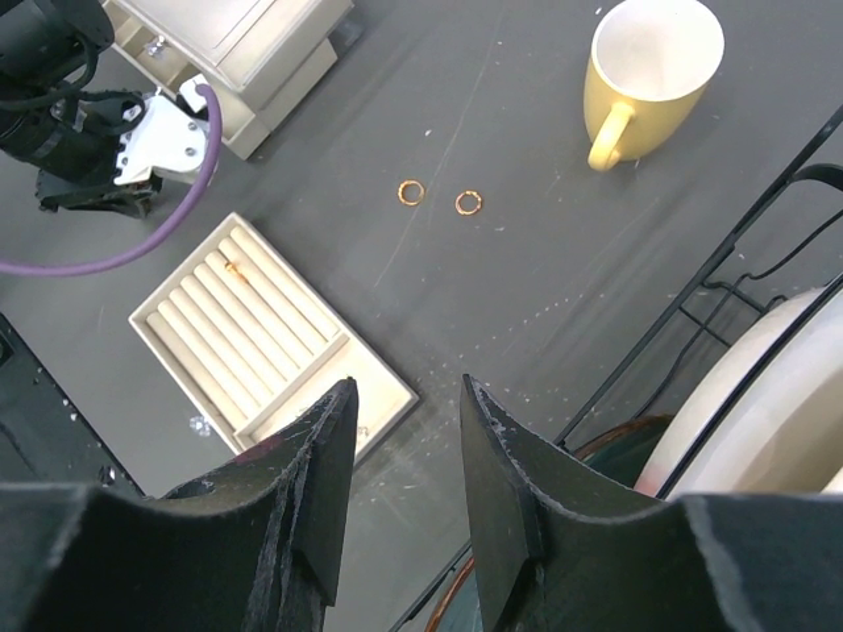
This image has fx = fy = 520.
[INFO] the yellow mug distance along gripper axis: 30.1 centimetres
[INFO] gripper advance to level with the cream slotted box at pixel x=241, y=332: 19.6 centimetres
[INFO] the cream slotted box at pixel x=241, y=332 lateral side: Left
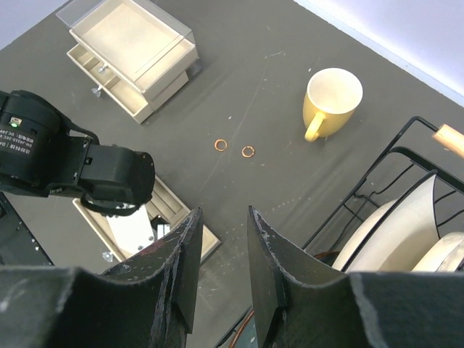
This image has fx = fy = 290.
[INFO] the yellow mug distance along gripper axis: 32.0 centimetres
[INFO] the yellow mug lateral side: Right
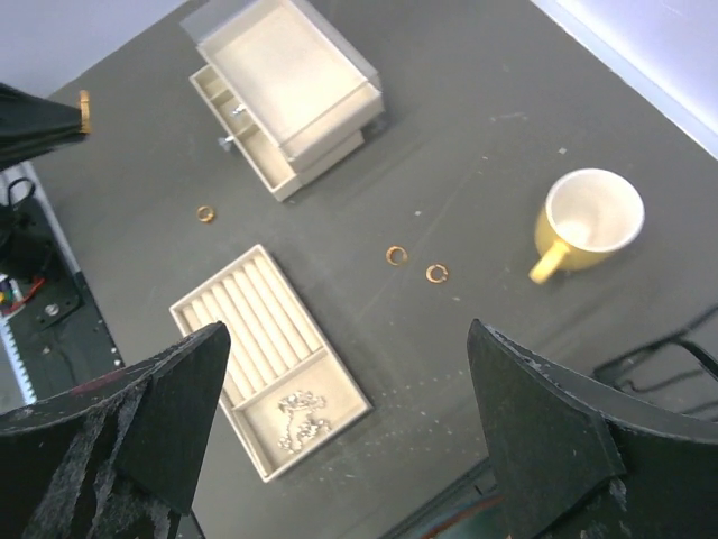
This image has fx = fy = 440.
[INFO] the yellow mug distance along gripper axis: 24.3 centimetres
[INFO] the yellow mug lateral side: Right
